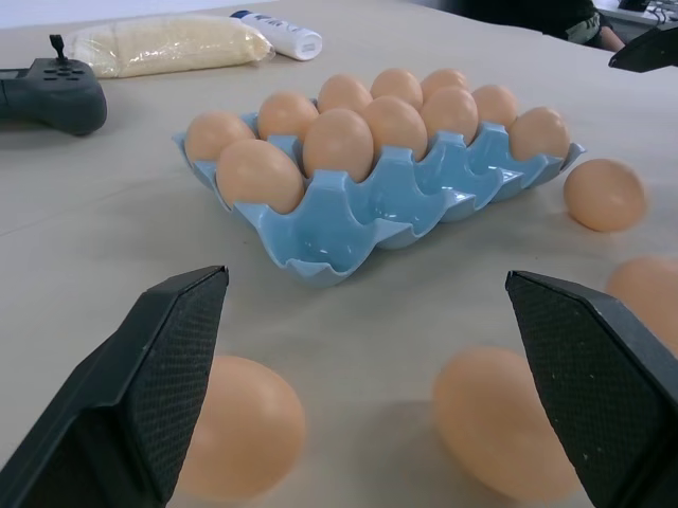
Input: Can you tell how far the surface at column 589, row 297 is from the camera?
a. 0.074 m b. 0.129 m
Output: a. 0.074 m
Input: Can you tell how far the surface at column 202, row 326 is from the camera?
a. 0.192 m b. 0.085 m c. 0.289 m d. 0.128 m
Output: b. 0.085 m
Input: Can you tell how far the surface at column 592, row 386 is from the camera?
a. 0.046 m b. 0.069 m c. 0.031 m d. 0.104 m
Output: b. 0.069 m
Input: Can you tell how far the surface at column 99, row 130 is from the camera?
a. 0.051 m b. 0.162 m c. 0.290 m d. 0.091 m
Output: c. 0.290 m
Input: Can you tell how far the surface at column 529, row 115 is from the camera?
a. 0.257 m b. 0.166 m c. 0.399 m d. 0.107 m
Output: a. 0.257 m
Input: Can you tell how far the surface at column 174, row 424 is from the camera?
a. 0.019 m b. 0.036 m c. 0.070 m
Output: c. 0.070 m
